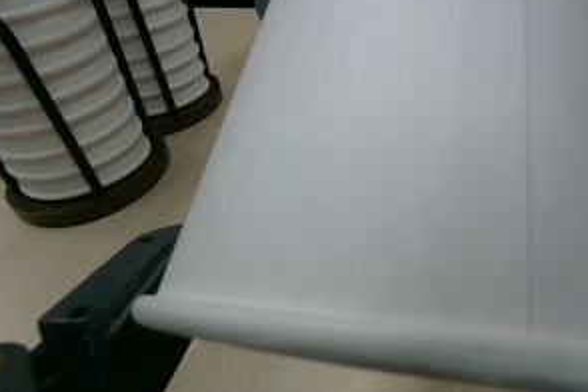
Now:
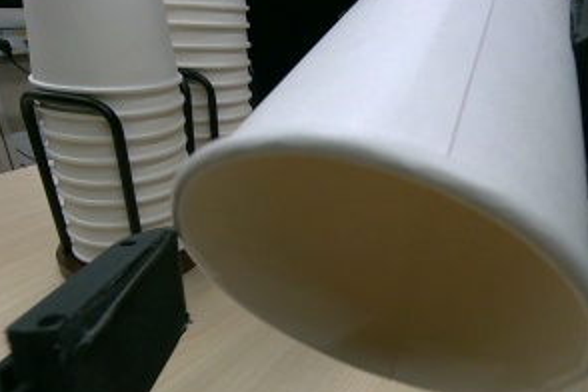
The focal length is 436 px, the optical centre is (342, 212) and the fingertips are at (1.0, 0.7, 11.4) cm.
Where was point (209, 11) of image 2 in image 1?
out of view
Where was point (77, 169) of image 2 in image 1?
out of view
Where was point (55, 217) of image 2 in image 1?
out of view
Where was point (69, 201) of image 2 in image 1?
out of view
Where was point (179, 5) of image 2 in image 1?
out of view
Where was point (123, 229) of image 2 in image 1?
[63, 156]
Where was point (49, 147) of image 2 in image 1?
out of view
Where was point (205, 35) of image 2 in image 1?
out of view
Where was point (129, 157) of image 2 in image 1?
[36, 70]
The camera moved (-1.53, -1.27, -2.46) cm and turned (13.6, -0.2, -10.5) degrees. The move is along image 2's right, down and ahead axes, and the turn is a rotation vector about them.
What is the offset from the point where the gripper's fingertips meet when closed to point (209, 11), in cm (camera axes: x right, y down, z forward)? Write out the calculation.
Same point in image 1: out of view, so can't triangulate
Estimated depth ≈ 29.7 cm
Right of the camera = (x - centre x) * depth / focal length = (209 - 342) * 29.7 / 436 = -9.1 cm
Down from the camera = (y - centre y) * depth / focal length = (11 - 212) * 29.7 / 436 = -13.7 cm
From the fingertips = (right, down, depth) - fingertips = (-9.1, -13.7, 29.7) - (1.0, 0.7, 11.4) = (-10.1, -14.4, 18.3) cm
Would the fingertips close on that exact spot? no
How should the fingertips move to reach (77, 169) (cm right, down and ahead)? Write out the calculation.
Same point in image 1: out of view, so can't triangulate
Estimated depth ≈ 25.4 cm
Right of the camera ≈ -15.6 cm
Down from the camera ≈ -2.5 cm
From the fingertips = (right, down, depth) - fingertips = (-15.6, -2.5, 25.4) - (1.0, 0.7, 11.4) = (-16.6, -3.2, 14.0) cm
Would the fingertips close on that exact spot? no
